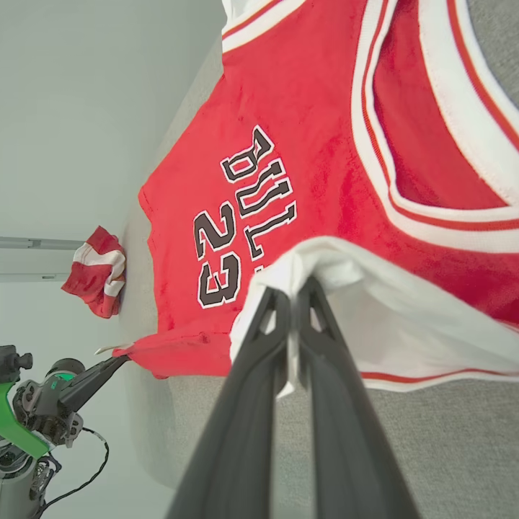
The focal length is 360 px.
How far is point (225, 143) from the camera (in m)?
0.30
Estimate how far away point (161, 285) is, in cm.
43.8
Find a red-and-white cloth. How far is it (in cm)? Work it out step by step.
Location: (95, 282)
Edges: (88, 305), (114, 236)
Apparent size = √((114 - 88)² + (305 - 236)²) = 74 px
Physical size ≈ 13.0 cm
Distance from the camera = focal length × physical size / apparent size = 360 × 13.0 / 74 = 63.2 cm
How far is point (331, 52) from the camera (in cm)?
20.0
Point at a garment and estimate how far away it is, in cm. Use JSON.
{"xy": [357, 141], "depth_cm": 18.8}
